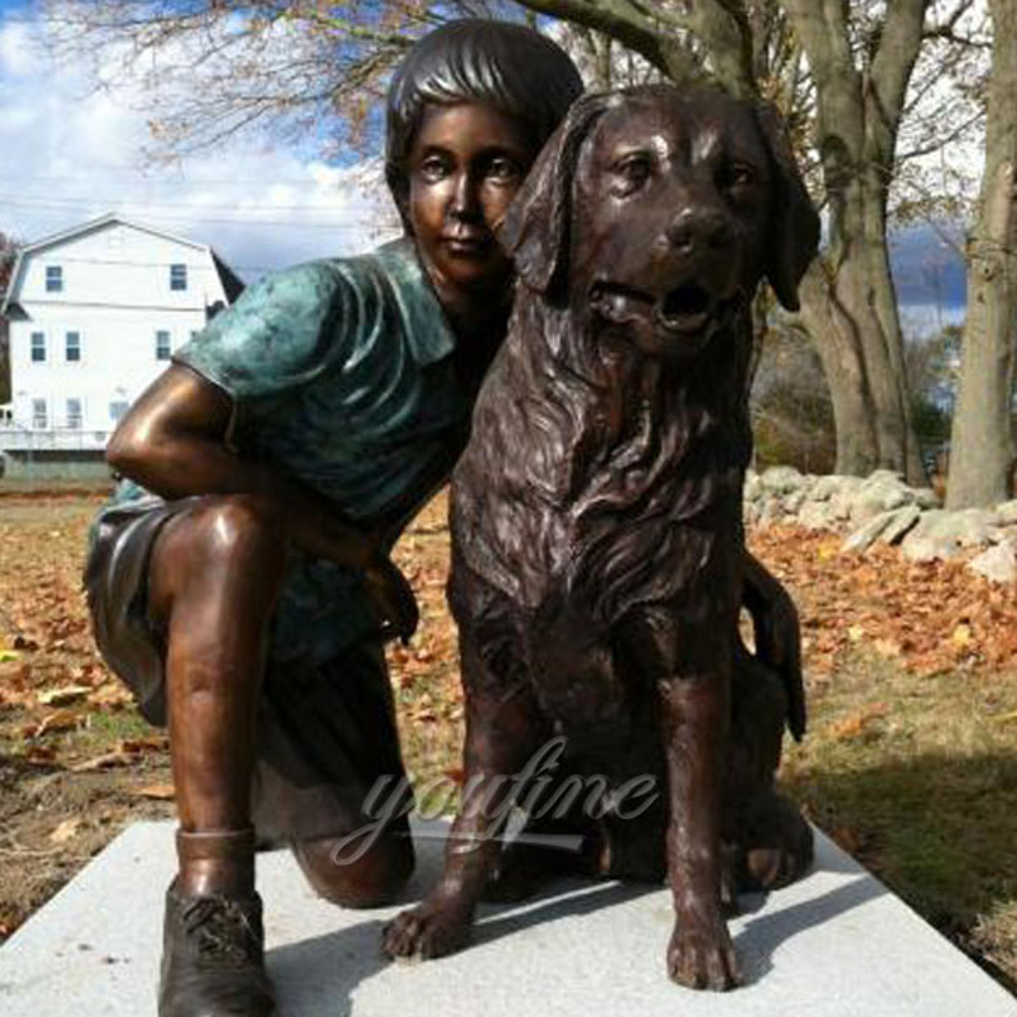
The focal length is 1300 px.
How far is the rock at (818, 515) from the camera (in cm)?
1093.0
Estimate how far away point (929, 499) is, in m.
10.211
